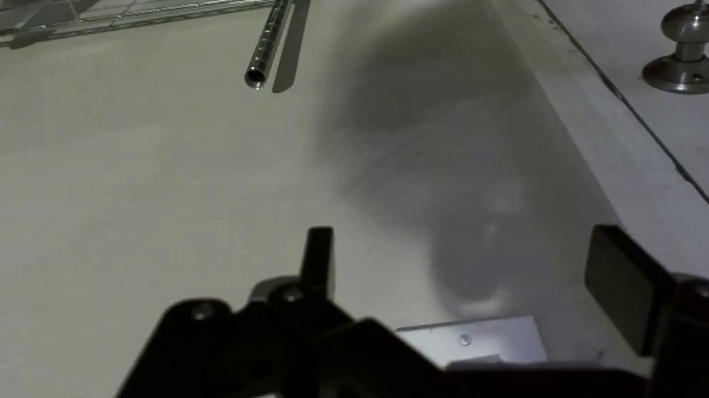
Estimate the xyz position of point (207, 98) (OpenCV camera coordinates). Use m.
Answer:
(-0.166, -0.114, 0.602)

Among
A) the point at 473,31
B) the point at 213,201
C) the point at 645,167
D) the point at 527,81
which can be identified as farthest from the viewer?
the point at 473,31

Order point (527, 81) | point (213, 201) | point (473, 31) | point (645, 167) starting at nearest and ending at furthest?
point (645, 167), point (213, 201), point (527, 81), point (473, 31)

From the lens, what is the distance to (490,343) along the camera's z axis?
0.926 ft

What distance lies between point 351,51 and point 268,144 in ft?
0.681

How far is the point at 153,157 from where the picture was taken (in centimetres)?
51.4

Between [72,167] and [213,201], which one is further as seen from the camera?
[72,167]

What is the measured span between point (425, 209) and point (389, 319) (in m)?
0.101

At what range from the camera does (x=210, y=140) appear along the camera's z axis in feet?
1.710

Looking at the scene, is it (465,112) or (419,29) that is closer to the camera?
(465,112)

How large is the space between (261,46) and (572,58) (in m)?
0.330

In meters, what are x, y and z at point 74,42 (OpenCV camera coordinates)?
(-0.442, -0.248, 0.848)

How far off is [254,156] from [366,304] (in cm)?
21.5

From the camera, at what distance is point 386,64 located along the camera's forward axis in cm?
59.3

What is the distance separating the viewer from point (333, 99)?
54.7cm

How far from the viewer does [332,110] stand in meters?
0.527

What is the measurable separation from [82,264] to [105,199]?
3.25 inches

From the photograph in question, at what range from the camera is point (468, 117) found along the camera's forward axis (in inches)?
18.60

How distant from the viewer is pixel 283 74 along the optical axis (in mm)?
619

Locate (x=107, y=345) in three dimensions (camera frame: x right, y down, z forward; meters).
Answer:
(-0.155, 0.092, 0.335)

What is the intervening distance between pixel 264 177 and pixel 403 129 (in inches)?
5.17

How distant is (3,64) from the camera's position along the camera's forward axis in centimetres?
81.6

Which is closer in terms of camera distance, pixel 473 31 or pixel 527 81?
pixel 527 81
